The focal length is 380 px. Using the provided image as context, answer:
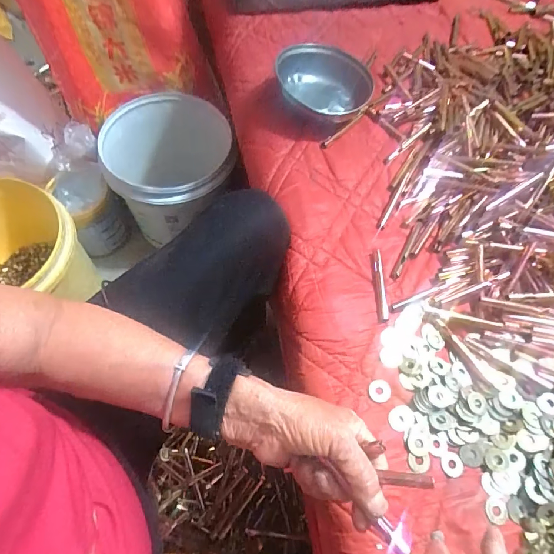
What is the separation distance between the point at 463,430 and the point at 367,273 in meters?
0.193

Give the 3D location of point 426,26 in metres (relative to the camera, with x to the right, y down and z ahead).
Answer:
(0.279, -0.468, 0.717)

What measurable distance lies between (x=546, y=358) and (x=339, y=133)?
38.3 cm

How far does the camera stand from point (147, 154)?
3.008 ft

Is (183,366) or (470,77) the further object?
(470,77)

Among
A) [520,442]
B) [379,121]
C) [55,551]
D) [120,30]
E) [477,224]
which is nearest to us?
[55,551]

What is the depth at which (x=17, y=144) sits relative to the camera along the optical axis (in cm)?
85.3

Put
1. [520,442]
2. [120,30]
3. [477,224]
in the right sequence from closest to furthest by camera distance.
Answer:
1. [520,442]
2. [477,224]
3. [120,30]

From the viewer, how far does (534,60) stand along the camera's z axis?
65.0 centimetres

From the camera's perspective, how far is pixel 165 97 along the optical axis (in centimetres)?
84.3

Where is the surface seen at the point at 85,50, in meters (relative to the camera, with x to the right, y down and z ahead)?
(-0.378, -0.446, 0.759)

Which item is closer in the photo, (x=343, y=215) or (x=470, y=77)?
(x=343, y=215)

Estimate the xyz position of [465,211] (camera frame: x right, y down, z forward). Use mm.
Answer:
(246, -86, 501)

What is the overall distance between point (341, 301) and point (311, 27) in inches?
20.63

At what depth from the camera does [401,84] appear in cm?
61.6

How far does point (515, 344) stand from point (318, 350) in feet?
0.717

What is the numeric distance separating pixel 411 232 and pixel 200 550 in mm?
560

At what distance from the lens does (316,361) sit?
1.360ft

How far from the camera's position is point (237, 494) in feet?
1.935

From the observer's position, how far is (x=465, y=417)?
15.09 inches

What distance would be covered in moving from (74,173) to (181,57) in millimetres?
353

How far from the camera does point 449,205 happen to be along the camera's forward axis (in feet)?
1.619

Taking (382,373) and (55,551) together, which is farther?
(382,373)
